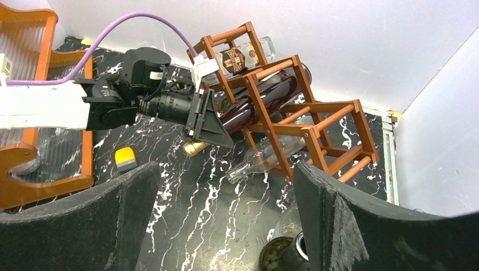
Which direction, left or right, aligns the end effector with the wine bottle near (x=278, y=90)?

right

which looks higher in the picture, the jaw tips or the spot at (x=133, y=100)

The spot at (x=133, y=100)

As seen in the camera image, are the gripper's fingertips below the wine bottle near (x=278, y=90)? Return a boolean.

True

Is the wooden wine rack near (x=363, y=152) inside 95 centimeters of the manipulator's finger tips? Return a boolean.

True

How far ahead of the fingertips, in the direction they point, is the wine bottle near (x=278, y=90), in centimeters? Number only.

32.9

